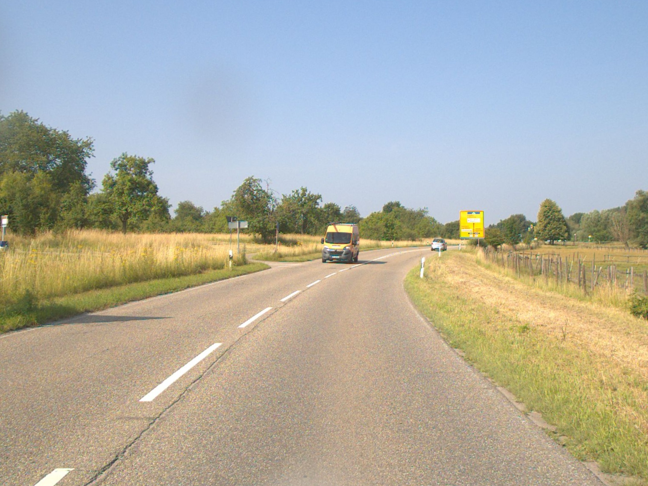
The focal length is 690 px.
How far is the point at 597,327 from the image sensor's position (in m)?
14.6

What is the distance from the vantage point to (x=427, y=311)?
15.8 m

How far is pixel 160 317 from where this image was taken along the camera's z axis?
14161 millimetres

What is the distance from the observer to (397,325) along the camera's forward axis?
1335 cm

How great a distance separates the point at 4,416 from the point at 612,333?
11.2m

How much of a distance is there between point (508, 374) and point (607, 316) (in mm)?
11252

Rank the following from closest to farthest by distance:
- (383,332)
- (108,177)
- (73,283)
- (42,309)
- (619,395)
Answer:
(619,395) → (383,332) → (42,309) → (73,283) → (108,177)

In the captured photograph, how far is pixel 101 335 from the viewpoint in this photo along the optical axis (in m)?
11.2

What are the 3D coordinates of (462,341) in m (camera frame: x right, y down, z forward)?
(2.20, 1.49, 10.93)

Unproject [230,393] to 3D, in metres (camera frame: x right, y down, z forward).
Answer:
(-0.94, 1.45, 6.97)

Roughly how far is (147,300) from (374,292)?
7.51m

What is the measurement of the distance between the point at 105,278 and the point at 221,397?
15036 millimetres

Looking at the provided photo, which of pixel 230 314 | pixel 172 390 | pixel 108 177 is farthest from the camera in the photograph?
pixel 108 177

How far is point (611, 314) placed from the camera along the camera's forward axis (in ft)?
61.2

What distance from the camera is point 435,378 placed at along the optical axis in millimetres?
7984

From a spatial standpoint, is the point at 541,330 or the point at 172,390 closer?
the point at 172,390

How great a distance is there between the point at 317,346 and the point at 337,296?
10.1 metres

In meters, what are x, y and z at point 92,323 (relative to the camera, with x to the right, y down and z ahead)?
(-4.30, 1.43, 12.88)

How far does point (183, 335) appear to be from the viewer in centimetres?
1127

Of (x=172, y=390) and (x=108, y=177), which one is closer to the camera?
(x=172, y=390)

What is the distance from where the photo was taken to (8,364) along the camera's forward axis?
28.1 feet

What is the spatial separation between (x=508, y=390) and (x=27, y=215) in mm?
53794
